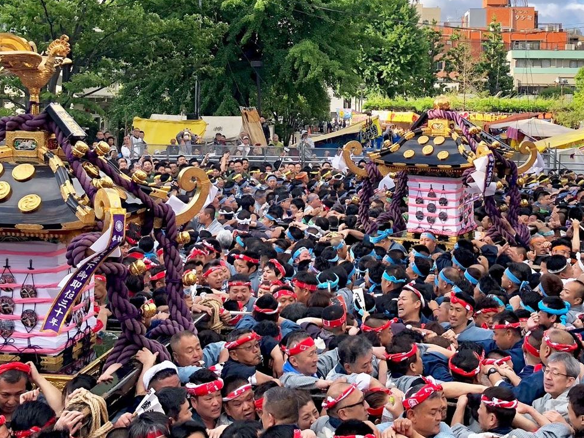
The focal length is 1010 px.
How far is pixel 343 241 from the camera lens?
1461cm

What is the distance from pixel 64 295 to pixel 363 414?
228 cm

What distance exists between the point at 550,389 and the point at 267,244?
607cm

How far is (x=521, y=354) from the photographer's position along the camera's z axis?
8.17m

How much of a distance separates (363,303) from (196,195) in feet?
8.30

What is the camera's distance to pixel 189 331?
7.97 meters

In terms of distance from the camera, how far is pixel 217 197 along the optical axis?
20.1 metres

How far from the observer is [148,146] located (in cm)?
3097

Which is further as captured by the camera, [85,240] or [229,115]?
[229,115]

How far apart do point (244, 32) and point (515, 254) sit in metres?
29.2

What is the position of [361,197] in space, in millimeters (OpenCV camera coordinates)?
(1200, -361, 17330)

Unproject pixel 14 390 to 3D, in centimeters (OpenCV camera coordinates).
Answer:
(-188, 116, 678)

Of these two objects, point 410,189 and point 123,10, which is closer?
point 410,189

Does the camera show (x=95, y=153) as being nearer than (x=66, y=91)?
Yes

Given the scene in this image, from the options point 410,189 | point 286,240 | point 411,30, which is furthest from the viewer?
point 411,30

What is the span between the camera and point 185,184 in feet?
27.6

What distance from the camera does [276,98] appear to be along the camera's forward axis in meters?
42.8

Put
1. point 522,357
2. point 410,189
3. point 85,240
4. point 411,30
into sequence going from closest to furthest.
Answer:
point 85,240 → point 522,357 → point 410,189 → point 411,30

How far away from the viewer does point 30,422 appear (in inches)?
240

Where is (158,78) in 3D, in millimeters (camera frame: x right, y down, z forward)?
(-5320, -5596, 40008)

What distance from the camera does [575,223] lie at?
617 inches

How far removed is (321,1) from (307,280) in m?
31.3

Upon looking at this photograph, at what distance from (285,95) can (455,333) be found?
34688 mm
